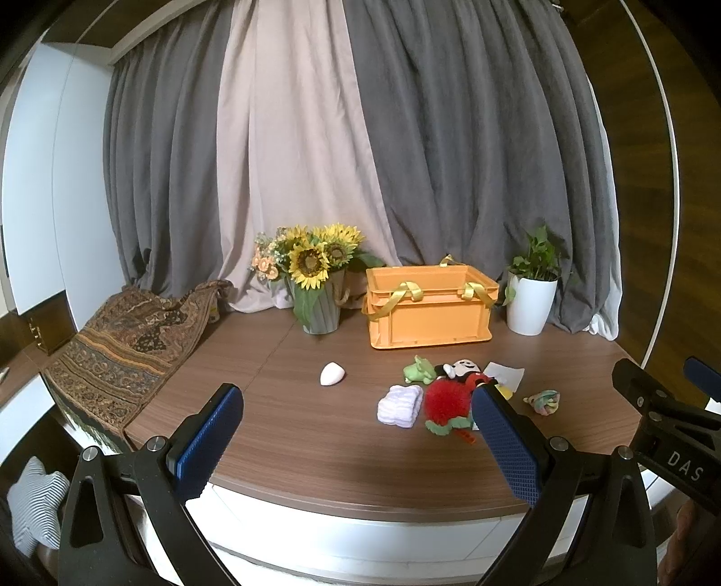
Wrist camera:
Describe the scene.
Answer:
A brown wood-look surface stands in front of grey and pale pink curtains, with a vase of sunflowers, an orange crate with gold ribbons and a potted plant at the back. Nearer the front are a small white object, soft toys and some bundled fabric, and a patterned cloth is draped on the left. Black gripper jaws with blue pads reach in from the bottom of the view.
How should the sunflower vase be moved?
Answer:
Grip the vase itself, not the flowers, and keep it upright.
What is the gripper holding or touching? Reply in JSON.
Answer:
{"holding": null, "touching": null}
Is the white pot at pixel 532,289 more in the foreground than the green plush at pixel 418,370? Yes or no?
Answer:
No.
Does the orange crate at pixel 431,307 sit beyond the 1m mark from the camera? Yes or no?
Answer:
No.
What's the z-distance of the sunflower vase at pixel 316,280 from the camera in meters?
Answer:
0.560
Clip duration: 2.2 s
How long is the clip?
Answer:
2.2 seconds
